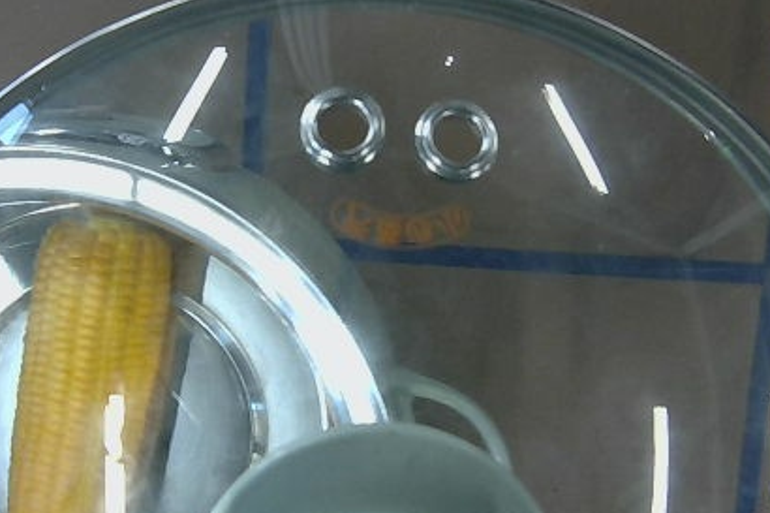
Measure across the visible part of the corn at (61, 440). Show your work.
Actual span ≈ 3.7 cm
Edge pixels: (14, 434), (142, 451)
Span in the image = √((142 - 14)² + (451 - 434)²) = 129 px
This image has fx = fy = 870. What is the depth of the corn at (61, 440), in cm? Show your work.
Depth = focal length × actual span / span in the image = 870 × 3.7 / 129 = 25.0 cm
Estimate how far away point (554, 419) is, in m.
0.406
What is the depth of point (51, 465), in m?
0.248
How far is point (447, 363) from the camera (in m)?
0.406
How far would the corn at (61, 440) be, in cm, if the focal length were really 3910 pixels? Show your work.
Depth = focal length × actual span / span in the image = 3910 × 3.7 / 129 = 112.1 cm
